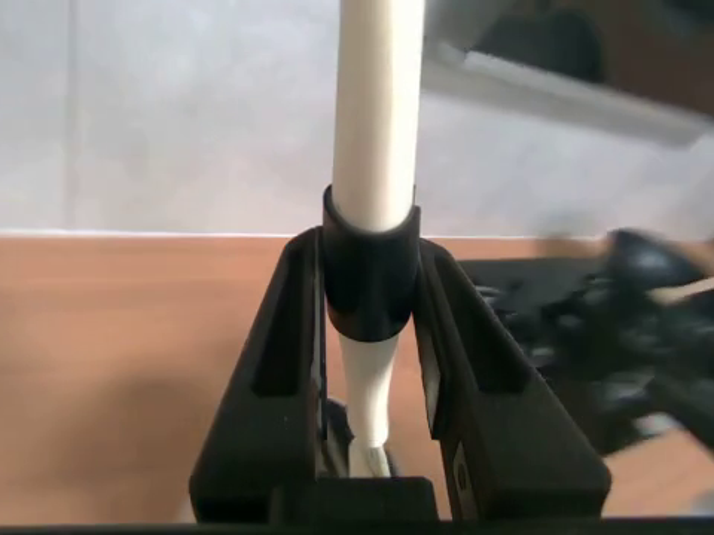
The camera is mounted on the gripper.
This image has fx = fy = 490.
**Question:** How far off is the spot at (637, 216) from whoever took this picture, in inches? No need to be exact. Number only.
**Answer:** 54

**Question:** If I'm looking through this camera, how far away is the spot at (713, 33), in inches? No need to be exact. Number only.
**Answer:** 30

**Question:** Can you tell how far the spot at (622, 217) is from the camera, in inches? No need to be exact. Number only.
**Answer:** 53

**Question:** What depth would a depth sensor at the camera report for the spot at (521, 253), in inches? No need to be exact. Number only.
**Answer:** 45

**Question:** Which is the far one, the spot at (237, 283) or the spot at (687, 217)?
**Answer:** spot at (687, 217)

**Question:** Depth of the spot at (637, 476) from the viewer, in inches? No need to be exact. Number only.
**Answer:** 29

